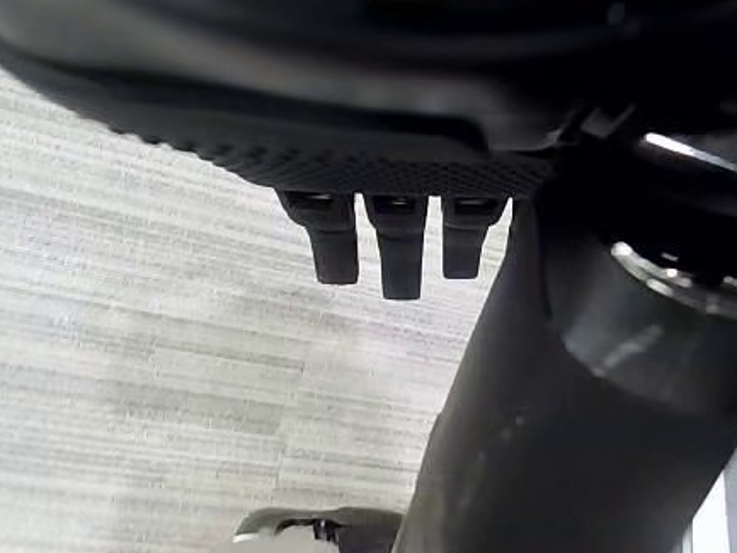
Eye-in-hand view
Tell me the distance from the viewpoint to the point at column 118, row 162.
Around 0.669 metres.
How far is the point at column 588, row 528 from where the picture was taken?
Roughly 0.074 metres from the viewpoint.
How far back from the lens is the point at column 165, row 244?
That's 0.649 metres.
